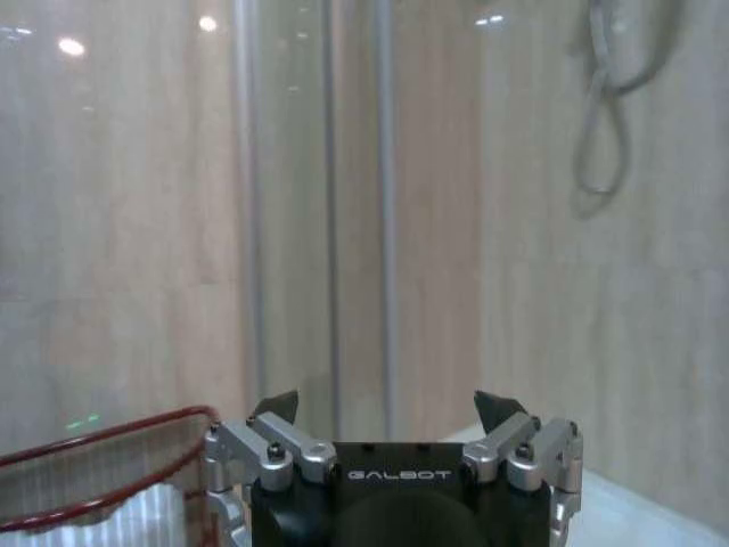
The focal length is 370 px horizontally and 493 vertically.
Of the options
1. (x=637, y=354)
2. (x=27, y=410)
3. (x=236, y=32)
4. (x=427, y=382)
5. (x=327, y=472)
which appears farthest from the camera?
(x=427, y=382)

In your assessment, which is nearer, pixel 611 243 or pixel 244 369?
pixel 244 369

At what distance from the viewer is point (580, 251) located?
1.076m

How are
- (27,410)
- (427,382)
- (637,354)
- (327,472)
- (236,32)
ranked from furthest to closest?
(427,382) > (637,354) > (236,32) > (27,410) > (327,472)

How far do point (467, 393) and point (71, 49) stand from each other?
49.74 inches

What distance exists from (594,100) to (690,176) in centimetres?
28.2

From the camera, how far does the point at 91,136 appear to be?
71.1 centimetres

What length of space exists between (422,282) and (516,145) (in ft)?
1.528

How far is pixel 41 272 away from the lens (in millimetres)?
680

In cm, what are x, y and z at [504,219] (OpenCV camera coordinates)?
(46.6, -15.5, 126.7)

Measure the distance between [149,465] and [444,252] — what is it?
923mm

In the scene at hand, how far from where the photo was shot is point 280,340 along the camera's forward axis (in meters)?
0.861

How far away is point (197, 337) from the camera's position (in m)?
0.823

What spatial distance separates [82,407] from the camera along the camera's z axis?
0.718 metres

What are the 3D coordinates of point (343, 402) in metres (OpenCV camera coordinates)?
(-0.037, 0.140, 0.564)

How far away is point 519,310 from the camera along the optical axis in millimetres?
1231

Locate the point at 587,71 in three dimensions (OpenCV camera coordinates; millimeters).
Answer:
(622, -443, 1046)

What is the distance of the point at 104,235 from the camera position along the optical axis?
2.383 feet

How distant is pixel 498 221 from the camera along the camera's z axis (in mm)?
1283

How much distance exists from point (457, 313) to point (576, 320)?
36.1 centimetres

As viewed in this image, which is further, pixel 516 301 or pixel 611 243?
pixel 516 301

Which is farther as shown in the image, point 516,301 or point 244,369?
point 516,301

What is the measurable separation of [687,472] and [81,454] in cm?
133.9
